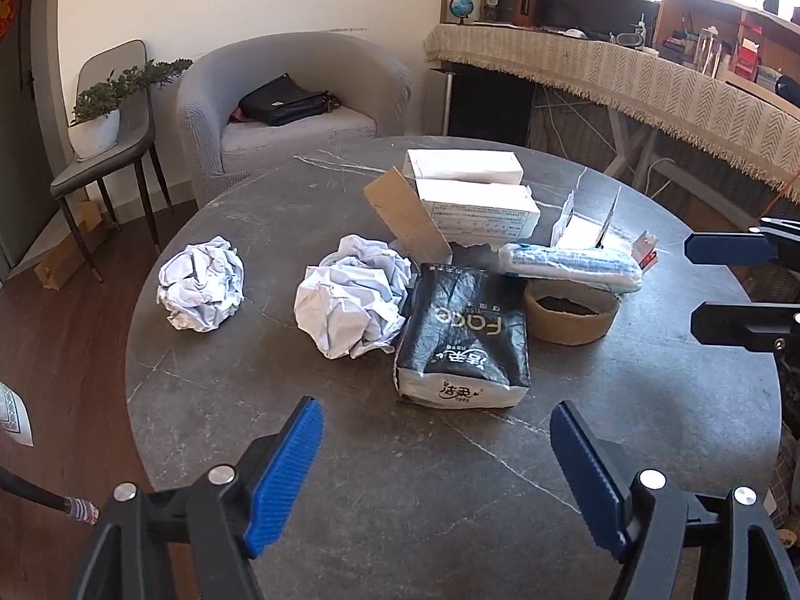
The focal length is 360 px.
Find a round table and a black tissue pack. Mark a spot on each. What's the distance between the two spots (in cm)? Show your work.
Round table: pixel (378, 537), depth ≈ 10.9 cm
Black tissue pack: pixel (464, 345), depth ≈ 14.8 cm
Offset in the image plane ≈ 7.3 cm
Depth offset = 14.8 − 10.9 = 3.9 cm
Straight-line distance = √(offset in the image plane² + depth offset²) = √(7.3² + 3.9²) = 8.3 cm
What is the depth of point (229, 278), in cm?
16.9
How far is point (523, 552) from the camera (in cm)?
10.6
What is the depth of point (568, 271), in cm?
16.6
